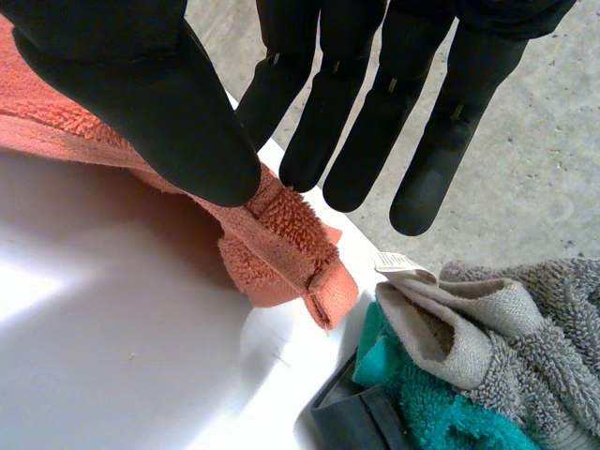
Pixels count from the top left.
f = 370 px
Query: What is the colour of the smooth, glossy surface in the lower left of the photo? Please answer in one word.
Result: White
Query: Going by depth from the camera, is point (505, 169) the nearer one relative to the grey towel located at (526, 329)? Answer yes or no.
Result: No.
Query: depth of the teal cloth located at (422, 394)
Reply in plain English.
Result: The camera is separated from the teal cloth located at (422, 394) by 17cm.
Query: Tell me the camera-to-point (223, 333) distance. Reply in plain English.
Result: The camera is separated from point (223, 333) by 22cm.
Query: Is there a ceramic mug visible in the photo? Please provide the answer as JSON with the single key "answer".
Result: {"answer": "no"}
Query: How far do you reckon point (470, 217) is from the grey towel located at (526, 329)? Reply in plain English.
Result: The straight-line distance between point (470, 217) and the grey towel located at (526, 329) is 43cm.
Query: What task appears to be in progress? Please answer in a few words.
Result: Handling or sorting towels
